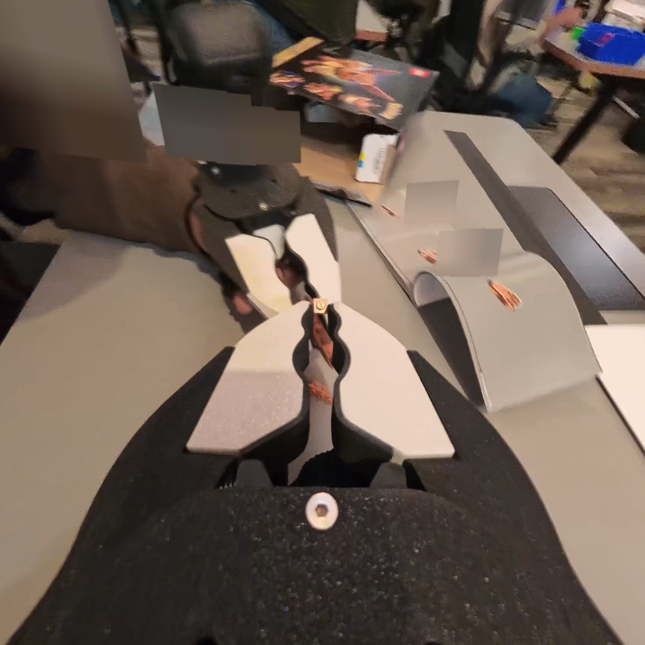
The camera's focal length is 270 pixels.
Determine whether the surface at column 230, row 457 or the surface at column 642, row 378 is closer to the camera. -> Looks like the surface at column 230, row 457.
What's the camera depth reading for the surface at column 533, row 155? -> Somewhere near 52.9 centimeters.
Work out how far the surface at column 495, row 89 is from the surface at column 230, row 457. -> ~248.9 centimeters
From the camera's point of view, is the surface at column 391, row 367 or the surface at column 596, row 549 farther away? -> It would be the surface at column 596, row 549.
Can you tell how much farther the camera is from the surface at column 495, row 89 than from the surface at column 50, row 532? -> 153.4 centimeters.
